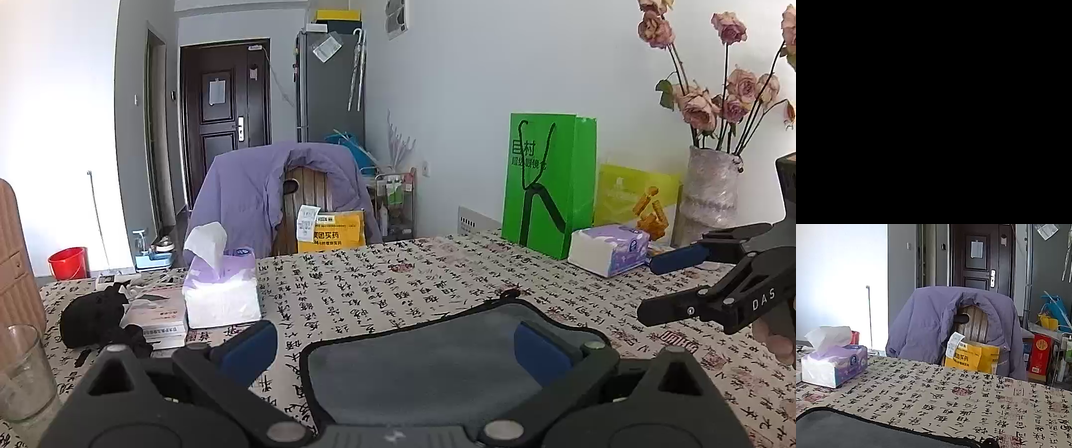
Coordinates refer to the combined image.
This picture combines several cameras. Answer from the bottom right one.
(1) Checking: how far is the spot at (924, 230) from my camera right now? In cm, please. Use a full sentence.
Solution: The z-distance from the camera to the spot at (924, 230) is 410.3 cm.
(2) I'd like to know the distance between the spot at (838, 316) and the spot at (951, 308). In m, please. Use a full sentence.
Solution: Going straight from the spot at (838, 316) to the spot at (951, 308) covers 2.475 m.
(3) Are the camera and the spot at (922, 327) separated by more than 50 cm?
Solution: Yes.
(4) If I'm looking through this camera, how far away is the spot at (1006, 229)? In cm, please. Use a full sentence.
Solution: The distance between the lens and the spot at (1006, 229) is 447.4 cm.
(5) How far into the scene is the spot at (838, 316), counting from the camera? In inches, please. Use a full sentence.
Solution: The spot at (838, 316) sits 126.2 in from the camera.
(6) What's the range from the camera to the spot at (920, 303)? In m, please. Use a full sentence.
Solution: The range from the camera to the spot at (920, 303) is 1.154 m.
